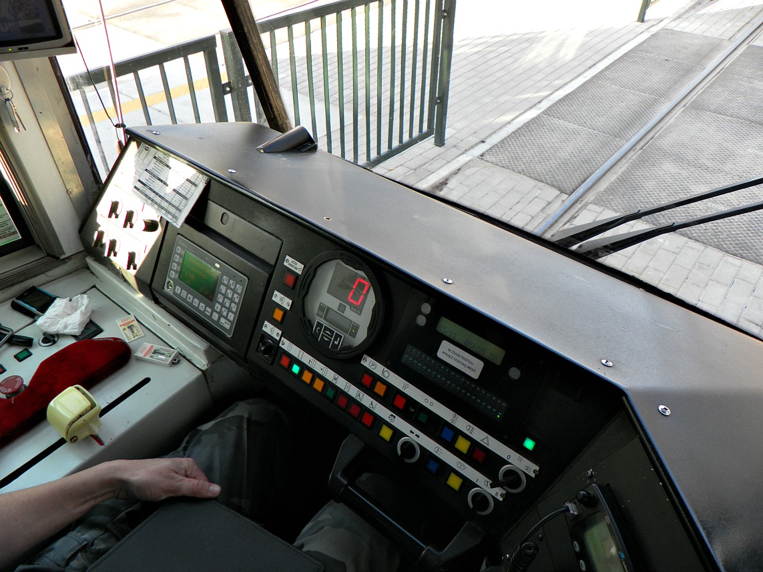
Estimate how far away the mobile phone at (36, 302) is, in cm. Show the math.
Edge pixels: (10, 305), (57, 297)
True span across the view: about 8.9 cm
Span in pixels = sqrt((57 - 10)^2 + (305 - 297)^2) = 48 px
Focal length: about 570 px
Distance from the camera = focal length * true span / span in pixels = 570 * 8.9 / 48 = 105.7 cm
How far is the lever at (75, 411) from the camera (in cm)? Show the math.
Edge pixels: (75, 384), (75, 442)
True span across the view: about 8.7 cm
Span in pixels = 442 - 384 = 58 px
Distance from the camera = focal length * true span / span in pixels = 570 * 8.7 / 58 = 85.5 cm
